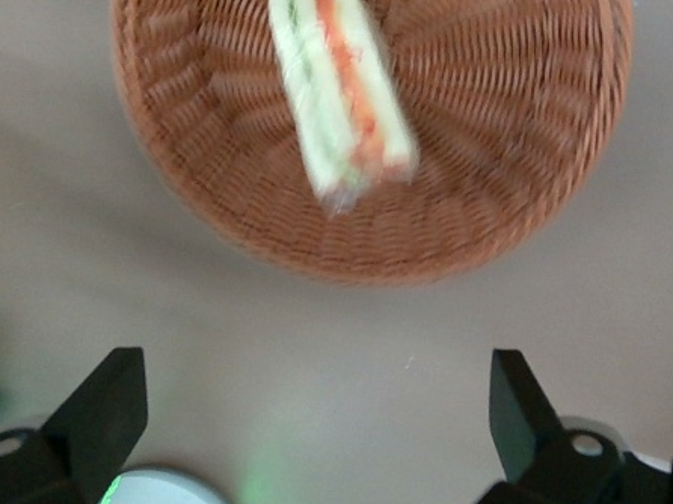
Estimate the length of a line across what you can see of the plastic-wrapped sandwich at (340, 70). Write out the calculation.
Physical span ≈ 5.2 cm
Edges: (285, 89), (383, 57)
Apparent span = √((383 - 285)² + (89 - 57)²) = 103 px
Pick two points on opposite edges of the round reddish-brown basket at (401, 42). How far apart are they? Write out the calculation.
Physical span ≈ 28.6 cm
Edges: (116, 42), (629, 42)
Apparent span = 629 - 116 = 513 px
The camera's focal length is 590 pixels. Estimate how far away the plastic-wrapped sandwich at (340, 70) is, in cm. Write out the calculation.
Depth = focal length × physical span / apparent span = 590 × 5.2 / 103 = 29.8 cm
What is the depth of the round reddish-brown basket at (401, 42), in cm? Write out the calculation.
Depth = focal length × physical span / apparent span = 590 × 28.6 / 513 = 32.9 cm
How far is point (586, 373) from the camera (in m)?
0.48
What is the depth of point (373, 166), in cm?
27.2
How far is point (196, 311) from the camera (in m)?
0.50
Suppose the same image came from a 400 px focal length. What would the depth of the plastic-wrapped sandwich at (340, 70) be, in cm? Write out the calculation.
Depth = focal length × physical span / apparent span = 400 × 5.2 / 103 = 20.2 cm
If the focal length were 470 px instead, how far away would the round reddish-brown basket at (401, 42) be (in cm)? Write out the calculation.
Depth = focal length × physical span / apparent span = 470 × 28.6 / 513 = 26.2 cm
